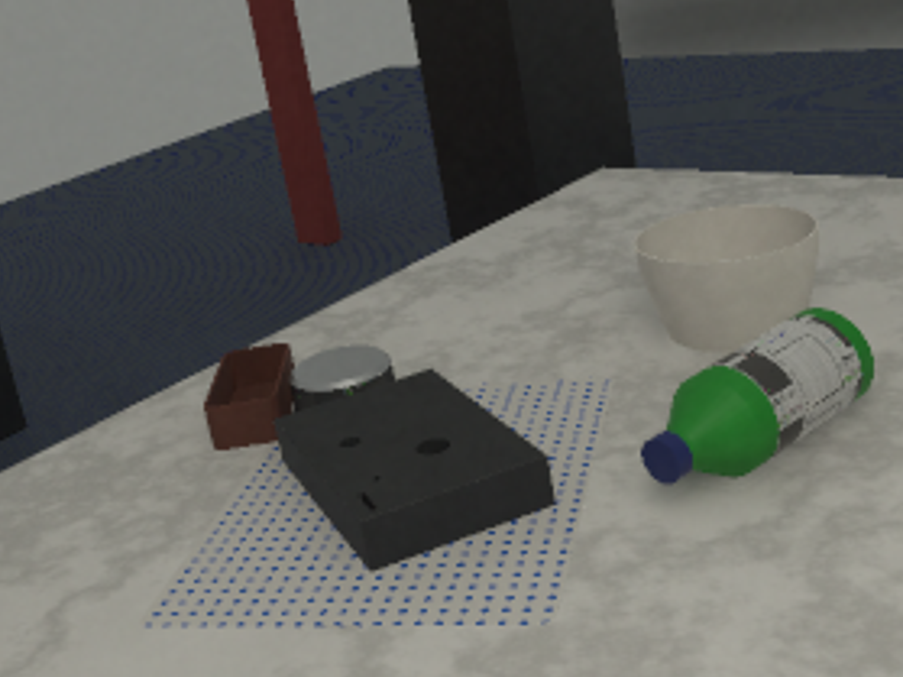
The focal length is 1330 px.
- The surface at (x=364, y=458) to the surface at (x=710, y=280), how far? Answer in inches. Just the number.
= 12.2
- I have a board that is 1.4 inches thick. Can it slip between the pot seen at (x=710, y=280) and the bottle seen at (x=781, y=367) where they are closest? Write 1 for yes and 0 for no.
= 1
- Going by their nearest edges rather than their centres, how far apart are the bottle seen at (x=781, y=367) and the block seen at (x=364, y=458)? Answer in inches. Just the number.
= 2.4
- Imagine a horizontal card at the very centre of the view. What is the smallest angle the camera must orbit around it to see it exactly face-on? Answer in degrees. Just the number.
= 69
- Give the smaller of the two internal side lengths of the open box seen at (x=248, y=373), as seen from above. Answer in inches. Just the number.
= 2.1
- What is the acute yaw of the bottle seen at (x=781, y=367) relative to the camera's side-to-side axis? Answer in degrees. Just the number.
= 42
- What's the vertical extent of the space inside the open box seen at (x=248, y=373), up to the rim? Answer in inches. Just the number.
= 1.3
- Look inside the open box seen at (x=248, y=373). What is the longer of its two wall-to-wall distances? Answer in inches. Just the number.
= 4.7
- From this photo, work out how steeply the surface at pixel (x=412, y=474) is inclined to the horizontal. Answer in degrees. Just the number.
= 0
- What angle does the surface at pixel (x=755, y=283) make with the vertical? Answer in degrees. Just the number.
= 10
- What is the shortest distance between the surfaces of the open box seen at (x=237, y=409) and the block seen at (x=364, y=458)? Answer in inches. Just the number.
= 1.6
